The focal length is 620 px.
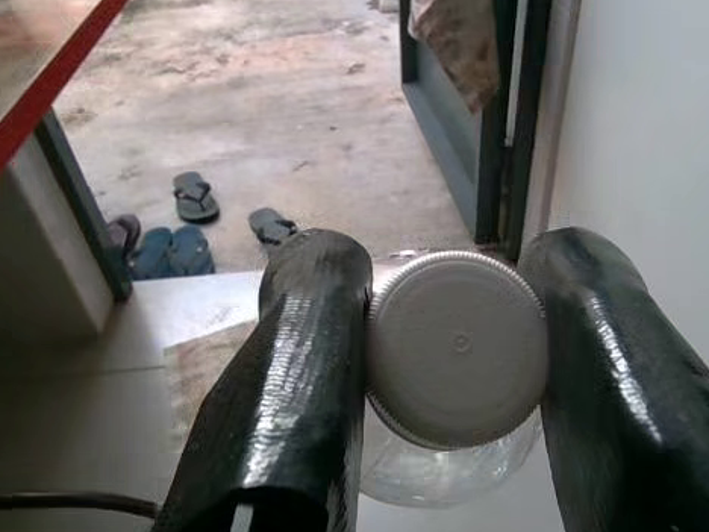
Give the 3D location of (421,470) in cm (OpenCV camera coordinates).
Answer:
(1.2, 3.7, 11.2)

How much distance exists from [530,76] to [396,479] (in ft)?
3.286

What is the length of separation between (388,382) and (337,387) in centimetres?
2.1

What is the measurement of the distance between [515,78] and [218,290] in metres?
0.720

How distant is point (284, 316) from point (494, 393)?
0.031 m

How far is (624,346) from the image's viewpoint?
2.64 inches

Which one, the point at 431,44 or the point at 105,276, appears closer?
the point at 431,44

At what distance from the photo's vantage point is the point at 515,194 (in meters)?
1.164

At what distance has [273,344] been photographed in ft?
0.231

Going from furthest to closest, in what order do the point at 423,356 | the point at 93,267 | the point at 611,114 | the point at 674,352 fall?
the point at 93,267
the point at 611,114
the point at 423,356
the point at 674,352

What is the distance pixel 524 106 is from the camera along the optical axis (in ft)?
3.413

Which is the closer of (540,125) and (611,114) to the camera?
(611,114)

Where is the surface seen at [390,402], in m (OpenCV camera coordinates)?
(0.005, 0.019, 0.085)

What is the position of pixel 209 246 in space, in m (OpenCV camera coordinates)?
(-0.336, -0.047, 1.469)

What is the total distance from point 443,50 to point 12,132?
0.705 metres

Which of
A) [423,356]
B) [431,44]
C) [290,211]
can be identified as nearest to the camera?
[423,356]

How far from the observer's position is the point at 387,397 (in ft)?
0.279

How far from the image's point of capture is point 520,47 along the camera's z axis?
1000 millimetres

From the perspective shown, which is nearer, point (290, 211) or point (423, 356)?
point (423, 356)

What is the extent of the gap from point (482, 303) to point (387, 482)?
47mm

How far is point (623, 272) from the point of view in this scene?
0.081 metres

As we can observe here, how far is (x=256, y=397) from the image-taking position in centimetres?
6.3

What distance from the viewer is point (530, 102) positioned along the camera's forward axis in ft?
3.379
